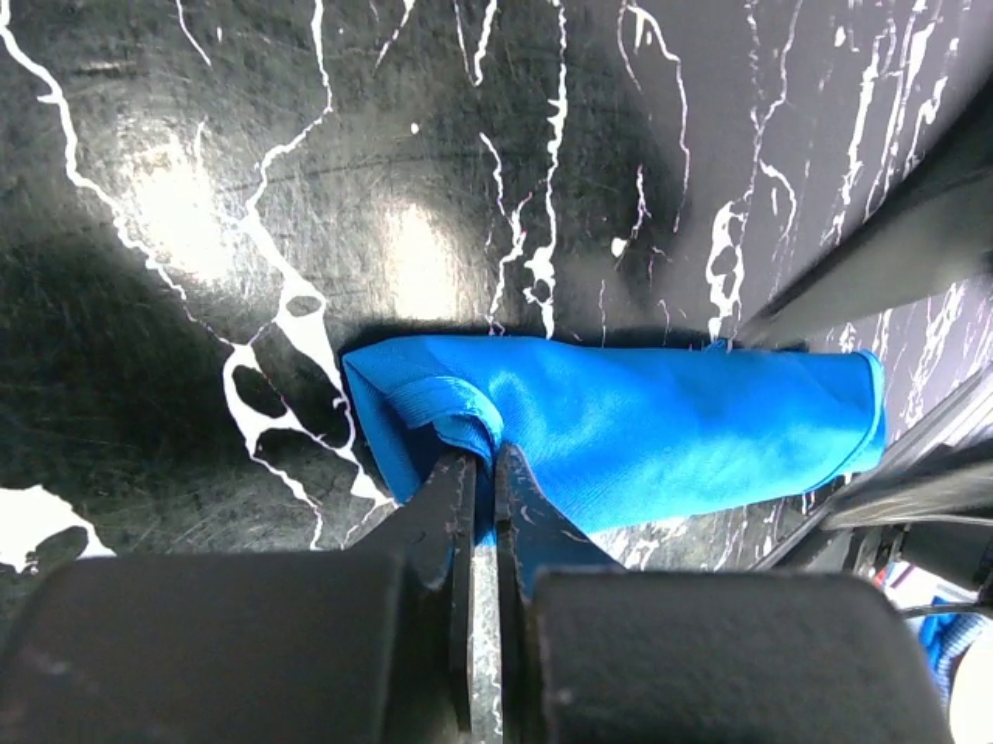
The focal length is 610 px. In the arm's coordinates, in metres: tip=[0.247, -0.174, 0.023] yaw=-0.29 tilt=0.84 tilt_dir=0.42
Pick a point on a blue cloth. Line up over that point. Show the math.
Blue cloth: pixel (632, 434)
Going straight down, the gripper lands at: (454, 434)
Offset right in the picture ≈ 0.044 m
Offset up in the picture ≈ -0.005 m
Picture right, in the arm's axes = (cos(yaw), sin(yaw)) = (cos(-0.29), sin(-0.29)) = (0.958, -0.286)
Picture up, in the arm's axes = (-sin(yaw), cos(yaw)) = (0.286, 0.958)
Move = offset right × picture right + offset up × picture up = 0.044 × (0.958, -0.286) + (-0.005) × (0.286, 0.958) = (0.041, -0.017) m
New position = tip + move = (0.247, -0.174) + (0.041, -0.017) = (0.288, -0.191) m
Length of the move = √(0.041² + (-0.017)²) = 0.044 m
Lined up already (within 0.02 m)? 0.044 ≥ 0.02, so no
